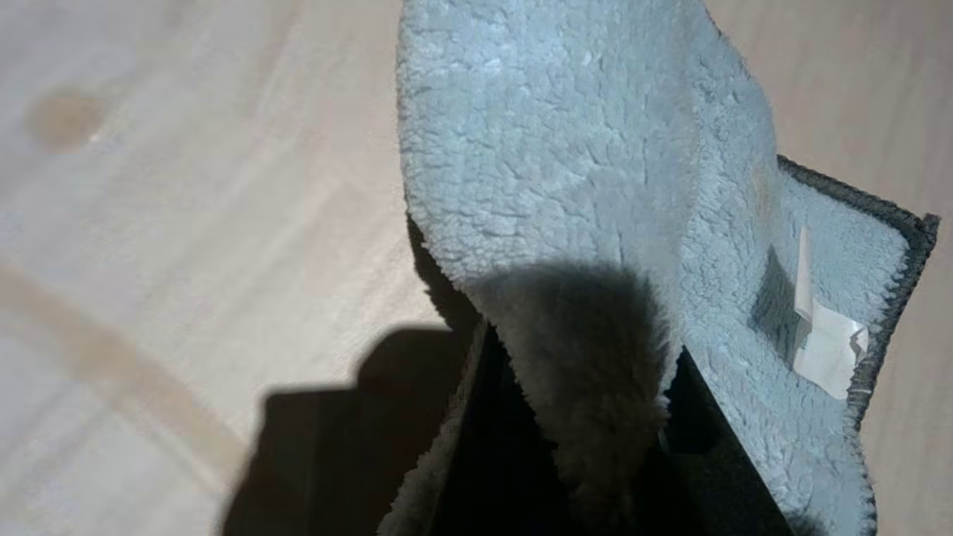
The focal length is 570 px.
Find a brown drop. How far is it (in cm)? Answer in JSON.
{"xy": [66, 115], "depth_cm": 11.6}
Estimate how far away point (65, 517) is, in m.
0.105
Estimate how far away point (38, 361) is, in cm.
10.8
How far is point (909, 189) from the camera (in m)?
0.150
